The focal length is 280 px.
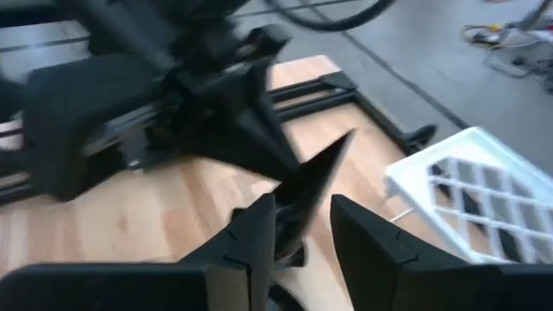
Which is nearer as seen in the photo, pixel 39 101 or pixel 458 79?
pixel 39 101

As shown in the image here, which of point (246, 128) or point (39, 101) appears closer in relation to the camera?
point (39, 101)

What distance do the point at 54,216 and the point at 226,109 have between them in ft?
1.168

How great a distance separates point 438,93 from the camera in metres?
1.946

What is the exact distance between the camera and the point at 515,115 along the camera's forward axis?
6.063ft

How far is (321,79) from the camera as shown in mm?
573

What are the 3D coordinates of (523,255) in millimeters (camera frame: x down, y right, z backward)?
(81, 200, -225)

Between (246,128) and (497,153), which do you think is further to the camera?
(497,153)

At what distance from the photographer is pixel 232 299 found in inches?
1.83

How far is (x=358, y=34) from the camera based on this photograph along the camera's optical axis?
2.418 meters

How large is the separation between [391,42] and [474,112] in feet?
3.053

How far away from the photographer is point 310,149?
470mm

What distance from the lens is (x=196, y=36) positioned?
5.22 inches

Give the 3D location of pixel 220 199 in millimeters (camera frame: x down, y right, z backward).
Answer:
(62, -80, -395)

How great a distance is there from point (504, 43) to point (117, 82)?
3257mm

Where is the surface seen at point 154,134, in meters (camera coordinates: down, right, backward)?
(-0.033, -0.190, -0.434)

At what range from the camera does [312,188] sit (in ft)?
0.476

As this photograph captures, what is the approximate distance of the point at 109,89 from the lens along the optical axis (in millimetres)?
114

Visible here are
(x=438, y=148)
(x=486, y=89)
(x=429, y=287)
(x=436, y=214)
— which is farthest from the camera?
(x=486, y=89)

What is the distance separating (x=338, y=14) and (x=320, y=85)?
7.973 ft

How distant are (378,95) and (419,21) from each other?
4.488ft

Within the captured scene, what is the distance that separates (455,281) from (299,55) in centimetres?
224.1

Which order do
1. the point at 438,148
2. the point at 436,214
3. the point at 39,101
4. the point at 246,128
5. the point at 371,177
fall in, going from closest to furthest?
1. the point at 39,101
2. the point at 246,128
3. the point at 436,214
4. the point at 438,148
5. the point at 371,177
